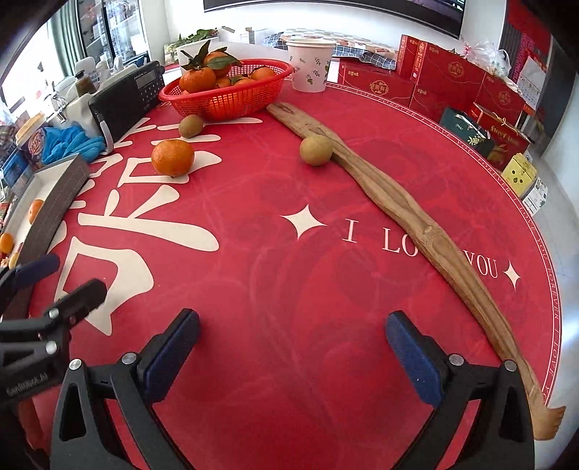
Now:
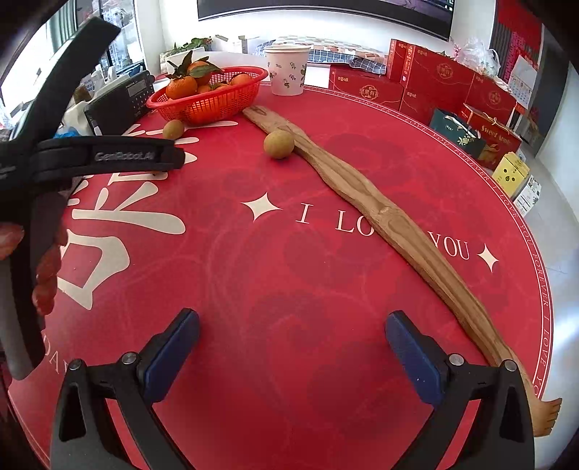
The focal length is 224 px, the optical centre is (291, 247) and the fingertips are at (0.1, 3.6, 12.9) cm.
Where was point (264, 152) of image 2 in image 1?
[299, 158]
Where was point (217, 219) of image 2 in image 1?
[256, 235]
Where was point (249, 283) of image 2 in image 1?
[300, 310]
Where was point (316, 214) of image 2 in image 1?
[362, 231]
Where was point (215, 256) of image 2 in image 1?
[259, 280]
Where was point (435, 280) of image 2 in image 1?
[472, 302]
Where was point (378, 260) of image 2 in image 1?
[422, 282]
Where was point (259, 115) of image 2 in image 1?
[286, 114]
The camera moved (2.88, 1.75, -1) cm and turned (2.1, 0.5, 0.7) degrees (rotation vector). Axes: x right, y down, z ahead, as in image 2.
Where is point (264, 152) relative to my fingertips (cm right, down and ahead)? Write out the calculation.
Match in image 1: (299, 158)
Lens distortion: too large to triangulate
Estimated depth: about 19.8 cm
Right of the camera: about -2.5 cm
Down from the camera: about -9.0 cm
From the fingertips = (right, down, depth) - fingertips = (-2.5, -9.0, 19.8) - (0.1, 3.6, 12.9) = (-2.6, -12.6, 6.9) cm
Is that point where the fingertips would close? no
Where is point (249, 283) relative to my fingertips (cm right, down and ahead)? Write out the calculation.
Match in image 1: (300, 310)
Lens distortion: small
Without the rotation = (300, 310) rotated by (-2.1, -0.5, -0.7) degrees = (299, 319)
Disparity in x = 299 - 249 = 50 px
Pixels from centre = 299 - 291 = 8 px
Depth = (focal length * move right - pixels from centre * move ahead) / disparity = (224 * 2.88 - 8 * (-1)) / 50 = (645.12 - (-8)) / 50 = 653.12 / 50 = 13.1 cm
Right of the camera = (x - centre x) * depth / focal length = (249 - 291) * 13.1 / 224 = -2.5 cm
Down from the camera = (y - centre y) * depth / focal length = (283 - 247) * 13.1 / 224 = 2.1 cm
From the fingertips = (right, down, depth) - fingertips = (-2.5, 2.1, 13.1) - (0.1, 3.6, 12.9) = (-2.6, -1.5, 0.2) cm
Is that point where the fingertips would close? maybe
